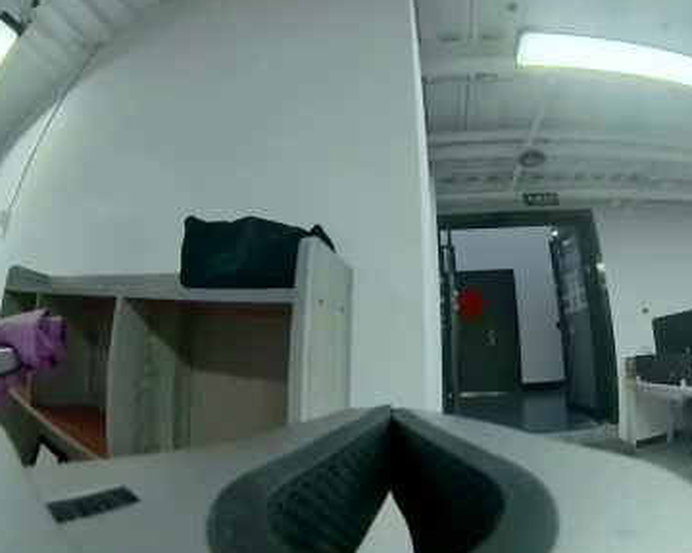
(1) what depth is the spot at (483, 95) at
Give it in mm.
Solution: ~1631 mm.
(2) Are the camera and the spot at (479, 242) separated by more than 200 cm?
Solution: Yes.
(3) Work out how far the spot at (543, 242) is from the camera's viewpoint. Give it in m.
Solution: ~3.149 m.
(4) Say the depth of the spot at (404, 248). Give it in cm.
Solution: ~37.4 cm.
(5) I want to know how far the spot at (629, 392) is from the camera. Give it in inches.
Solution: ~80.7 in.
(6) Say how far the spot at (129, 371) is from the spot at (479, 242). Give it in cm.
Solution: ~370.5 cm.
